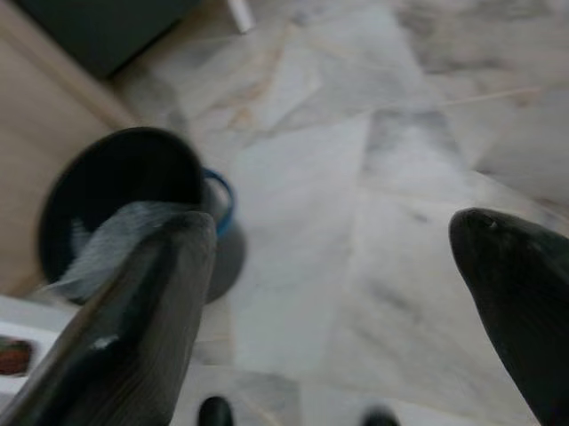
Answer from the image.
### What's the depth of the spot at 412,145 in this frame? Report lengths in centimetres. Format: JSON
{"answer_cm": 80.3}

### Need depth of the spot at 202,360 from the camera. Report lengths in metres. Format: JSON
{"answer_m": 0.716}

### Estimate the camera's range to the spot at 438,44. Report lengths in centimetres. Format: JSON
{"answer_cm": 87.1}

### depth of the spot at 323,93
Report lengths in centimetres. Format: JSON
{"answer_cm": 88.3}

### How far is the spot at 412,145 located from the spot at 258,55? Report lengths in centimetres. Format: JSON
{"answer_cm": 47.3}

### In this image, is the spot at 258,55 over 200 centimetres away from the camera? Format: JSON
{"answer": false}

